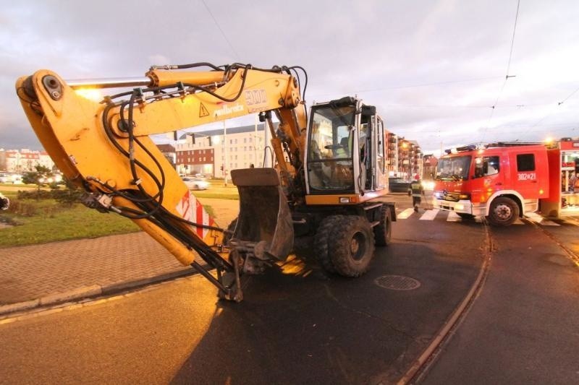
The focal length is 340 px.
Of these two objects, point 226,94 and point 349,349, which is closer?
point 349,349

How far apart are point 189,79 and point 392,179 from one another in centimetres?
3146

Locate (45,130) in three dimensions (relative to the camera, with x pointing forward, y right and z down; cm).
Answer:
(309, -222, -57)

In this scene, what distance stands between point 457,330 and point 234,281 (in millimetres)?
3054

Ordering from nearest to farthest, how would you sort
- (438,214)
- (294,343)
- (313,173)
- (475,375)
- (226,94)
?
(475,375)
(294,343)
(226,94)
(313,173)
(438,214)

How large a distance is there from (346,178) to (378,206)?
2.29 m

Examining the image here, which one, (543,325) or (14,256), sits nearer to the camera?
(543,325)

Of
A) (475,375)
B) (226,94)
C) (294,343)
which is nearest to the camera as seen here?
(475,375)

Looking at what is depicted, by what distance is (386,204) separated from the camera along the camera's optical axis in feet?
30.1

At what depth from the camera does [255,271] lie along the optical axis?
478 centimetres

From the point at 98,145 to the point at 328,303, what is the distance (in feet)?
11.9

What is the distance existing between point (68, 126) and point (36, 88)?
37cm

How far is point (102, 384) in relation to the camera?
3.13 metres

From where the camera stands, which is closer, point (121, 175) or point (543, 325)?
point (121, 175)

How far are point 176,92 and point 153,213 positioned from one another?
1.40 meters

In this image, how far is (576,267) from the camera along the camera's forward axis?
6.77 m

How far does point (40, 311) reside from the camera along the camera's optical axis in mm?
4863

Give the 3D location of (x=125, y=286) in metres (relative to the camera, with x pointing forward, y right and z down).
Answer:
(5.84, -2.81, 1.61)

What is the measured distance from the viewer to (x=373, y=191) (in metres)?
7.27

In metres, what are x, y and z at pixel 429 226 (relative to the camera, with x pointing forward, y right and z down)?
(12.41, 5.10, 1.24)

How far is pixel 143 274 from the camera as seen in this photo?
250 inches

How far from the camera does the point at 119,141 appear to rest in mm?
3344

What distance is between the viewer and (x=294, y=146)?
7105 millimetres
